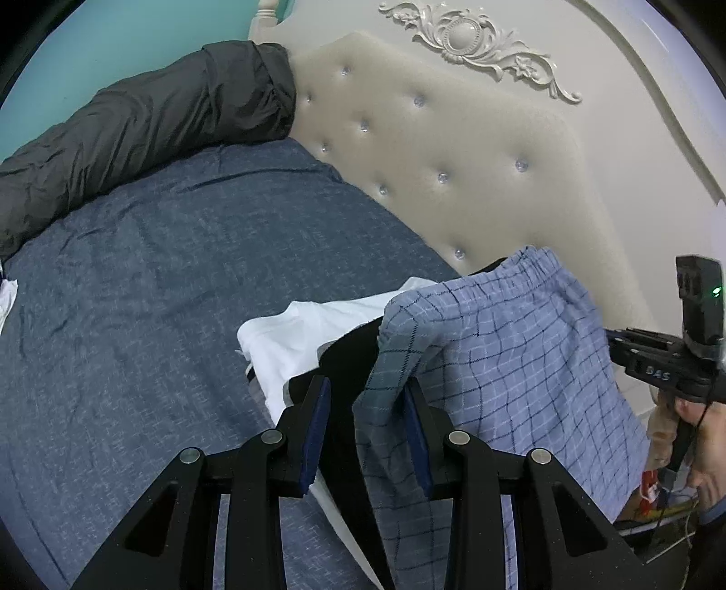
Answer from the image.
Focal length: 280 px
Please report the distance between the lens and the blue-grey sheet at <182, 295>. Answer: 321 millimeters
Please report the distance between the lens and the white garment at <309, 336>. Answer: 258 millimeters
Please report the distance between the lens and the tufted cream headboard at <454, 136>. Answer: 354 millimeters
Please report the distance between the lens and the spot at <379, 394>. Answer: 111 millimeters
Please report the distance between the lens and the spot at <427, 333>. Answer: 116 millimeters
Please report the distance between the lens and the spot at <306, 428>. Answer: 81 millimeters
